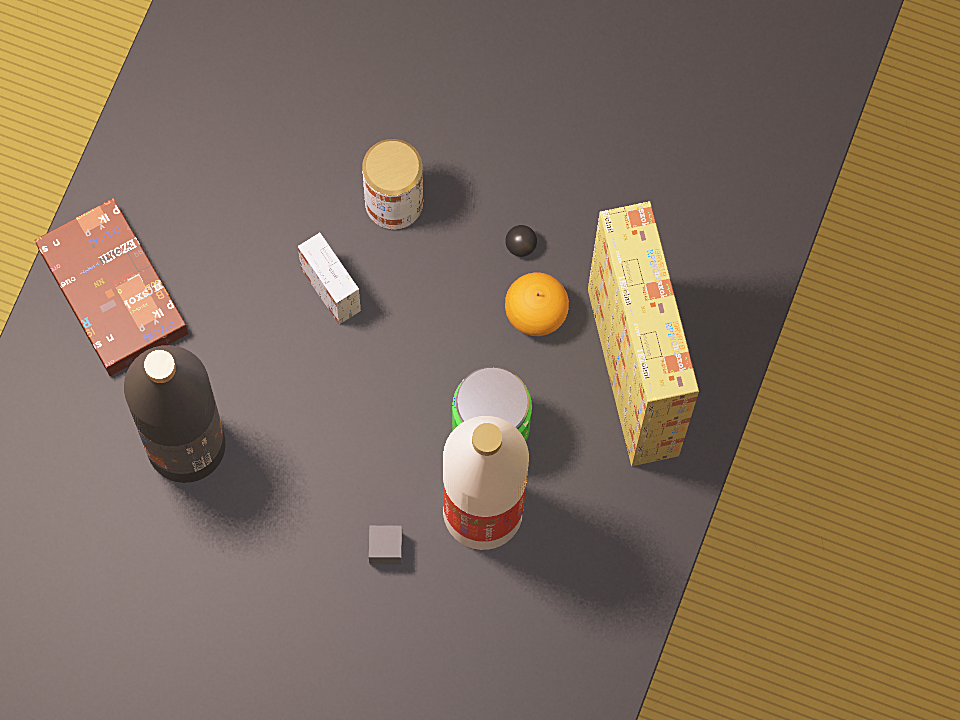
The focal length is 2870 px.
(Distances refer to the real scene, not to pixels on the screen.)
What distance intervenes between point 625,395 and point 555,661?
0.980ft

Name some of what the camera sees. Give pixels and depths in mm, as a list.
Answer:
- ball (521,240): 3218 mm

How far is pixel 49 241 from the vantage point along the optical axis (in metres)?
3.208

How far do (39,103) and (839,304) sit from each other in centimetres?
120.2

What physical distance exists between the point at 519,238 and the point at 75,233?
19.54 inches

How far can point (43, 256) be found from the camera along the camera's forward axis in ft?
10.524

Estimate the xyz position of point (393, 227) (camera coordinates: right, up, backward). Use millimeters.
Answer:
(-98, 150, -3245)

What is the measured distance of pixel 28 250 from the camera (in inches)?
163.25

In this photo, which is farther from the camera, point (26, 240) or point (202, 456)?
point (26, 240)

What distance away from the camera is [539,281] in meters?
3.176

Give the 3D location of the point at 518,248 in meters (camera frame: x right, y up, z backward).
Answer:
(0.043, 0.125, -3.221)

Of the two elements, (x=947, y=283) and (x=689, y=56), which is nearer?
(x=689, y=56)

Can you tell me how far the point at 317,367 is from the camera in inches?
126.34

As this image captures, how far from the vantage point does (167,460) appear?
308.1cm

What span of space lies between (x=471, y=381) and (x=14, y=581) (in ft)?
1.790

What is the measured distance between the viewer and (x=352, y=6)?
333.4 centimetres

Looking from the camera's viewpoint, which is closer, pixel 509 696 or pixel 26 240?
pixel 509 696

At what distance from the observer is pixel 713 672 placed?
3.983 meters
